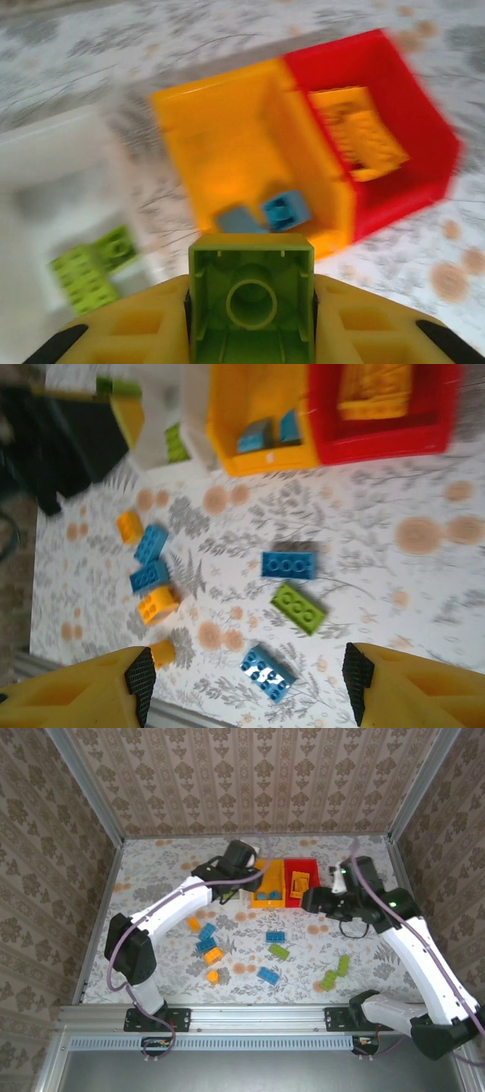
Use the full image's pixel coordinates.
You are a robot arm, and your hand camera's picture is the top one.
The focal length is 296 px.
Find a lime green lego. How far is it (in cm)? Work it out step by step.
Pixel: (251, 273)
Edges: (188, 298), (315, 298)
Span in the image = 315 − 188 = 127 px
Actual span ≈ 3.2 cm
Distance from the camera = focal length × actual span ÷ span in the image = 296 × 3.2 ÷ 127 = 7.5 cm
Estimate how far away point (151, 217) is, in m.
0.29
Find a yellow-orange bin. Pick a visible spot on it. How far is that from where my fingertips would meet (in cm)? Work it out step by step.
Where the fingertips would meet: at (250, 290), depth ≈ 9.4 cm
Yellow-orange bin: at (227, 144), depth ≈ 31.4 cm
Forward = object depth − fingertip depth = 31.4 − 9.4 = 22.0 cm
Right of the fingertips ≈ -2.0 cm
Down from the fingertips ≈ -7.5 cm
Total distance = √(forward² + right² + down²) = √(22.0² + (-2.0)² + (-7.5)²) = 23.3 cm
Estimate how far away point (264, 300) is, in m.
0.08
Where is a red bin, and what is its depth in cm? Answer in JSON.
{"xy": [409, 114], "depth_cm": 29.0}
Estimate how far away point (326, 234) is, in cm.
25.4
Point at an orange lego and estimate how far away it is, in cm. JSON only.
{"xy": [356, 132], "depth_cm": 29.3}
